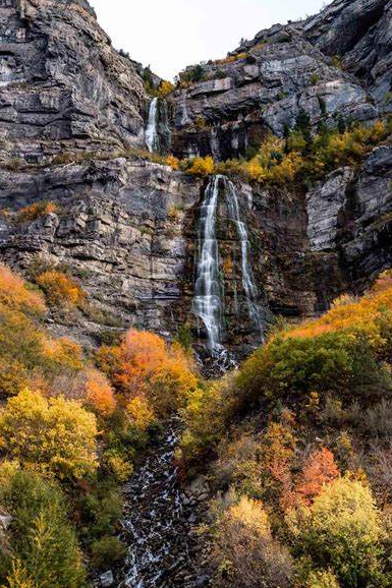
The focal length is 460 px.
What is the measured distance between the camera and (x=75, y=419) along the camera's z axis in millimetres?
17189

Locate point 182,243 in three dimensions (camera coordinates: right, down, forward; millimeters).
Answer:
(-1257, -4822, 43988)

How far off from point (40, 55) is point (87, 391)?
5047cm

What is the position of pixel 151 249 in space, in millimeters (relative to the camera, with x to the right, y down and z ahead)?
(-4152, -4126, 42865)

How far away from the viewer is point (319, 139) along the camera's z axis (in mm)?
51598

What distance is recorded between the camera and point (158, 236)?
144ft

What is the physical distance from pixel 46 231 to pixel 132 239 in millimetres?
7535

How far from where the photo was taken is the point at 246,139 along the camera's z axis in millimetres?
63096

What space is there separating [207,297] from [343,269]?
1316cm

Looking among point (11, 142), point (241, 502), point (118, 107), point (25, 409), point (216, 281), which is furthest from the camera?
point (118, 107)

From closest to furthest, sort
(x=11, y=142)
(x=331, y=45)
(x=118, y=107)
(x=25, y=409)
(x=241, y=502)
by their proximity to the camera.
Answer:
(x=241, y=502), (x=25, y=409), (x=11, y=142), (x=118, y=107), (x=331, y=45)

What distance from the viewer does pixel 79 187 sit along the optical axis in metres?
44.0

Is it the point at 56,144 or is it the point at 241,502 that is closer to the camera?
the point at 241,502

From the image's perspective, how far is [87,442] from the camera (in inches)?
680

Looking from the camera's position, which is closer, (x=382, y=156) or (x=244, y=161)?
(x=382, y=156)

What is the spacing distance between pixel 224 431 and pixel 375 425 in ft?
20.2

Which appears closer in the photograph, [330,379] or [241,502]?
[241,502]

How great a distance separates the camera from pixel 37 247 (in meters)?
37.1

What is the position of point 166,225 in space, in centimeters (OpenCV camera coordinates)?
(-285, -667, 4463)

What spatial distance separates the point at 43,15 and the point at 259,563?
220 ft

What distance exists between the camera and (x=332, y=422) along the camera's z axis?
609 inches

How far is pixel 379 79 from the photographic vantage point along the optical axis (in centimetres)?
6054

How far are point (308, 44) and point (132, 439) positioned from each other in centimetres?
7185
